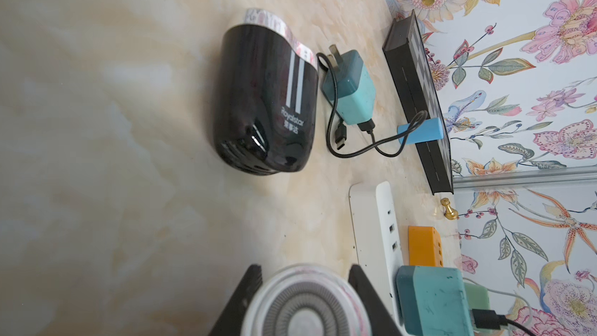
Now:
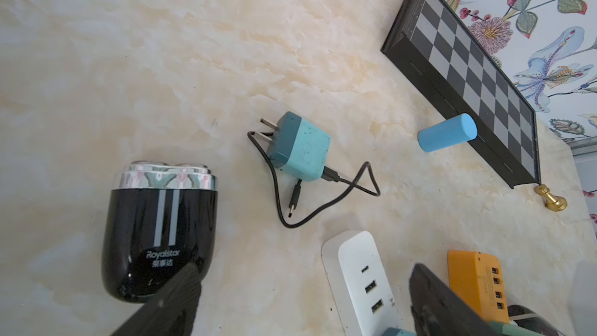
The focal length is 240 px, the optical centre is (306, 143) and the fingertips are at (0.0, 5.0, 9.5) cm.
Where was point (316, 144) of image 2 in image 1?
[370, 89]
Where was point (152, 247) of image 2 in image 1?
[284, 105]
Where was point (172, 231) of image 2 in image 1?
[298, 99]
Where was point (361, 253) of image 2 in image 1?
[387, 198]
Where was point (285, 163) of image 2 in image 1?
[350, 94]
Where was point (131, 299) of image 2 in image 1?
[258, 152]
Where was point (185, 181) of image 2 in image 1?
[305, 55]
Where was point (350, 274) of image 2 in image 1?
[382, 212]
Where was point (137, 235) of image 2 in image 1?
[272, 85]
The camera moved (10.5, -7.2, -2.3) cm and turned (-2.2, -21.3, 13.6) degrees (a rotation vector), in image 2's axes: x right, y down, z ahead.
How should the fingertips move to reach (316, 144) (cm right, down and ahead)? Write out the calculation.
In image 1: (370, 89)
Lens distortion: small
Without the rotation = (370, 89) rotated by (2.2, 21.3, -13.6) degrees = (462, 40)
Shift in x = 462 − 316 = 146 px
Pixels from centre = 462 − 306 = 156 px
Depth = (focal length × move right − pixels from centre × move ahead) / shift = (240 × 10.5 − 156 × (-2.3)) / 146 = (2520 − (-358.8)) / 146 = 2878.8 / 146 = 19.7 cm
Right of the camera = (x − centre x) × depth / focal length = (316 − 306) × 19.7 / 240 = 0.8 cm
Down from the camera = (y − centre y) × depth / focal length = (144 − 143) × 19.7 / 240 = 0.1 cm
From the fingertips = (right, down, depth) − fingertips = (0.8, 0.1, 19.7) − (0.0, 5.0, 9.5) = (0.8, -4.9, 10.2) cm
Is that point where the fingertips would close? no
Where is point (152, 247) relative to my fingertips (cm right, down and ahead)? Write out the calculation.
In image 1: (284, 105)
Lens distortion: small
Without the rotation = (284, 105) rotated by (2.2, 21.3, -13.6) degrees = (364, 90)
Shift in x = 364 − 152 = 212 px
Pixels from centre = 364 − 306 = 58 px
Depth = (focal length × move right − pixels from centre × move ahead) / shift = (240 × 10.5 − 58 × (-2.3)) / 212 = (2520 − (-133.4)) / 212 = 2653.4 / 212 = 12.5 cm
Right of the camera ≈ -8.0 cm
Down from the camera ≈ 5.1 cm
From the fingertips = (right, down, depth) − fingertips = (-8.0, 5.1, 12.5) − (0.0, 5.0, 9.5) = (-8.0, 0.1, 3.0) cm
Is that point where the fingertips would close? no
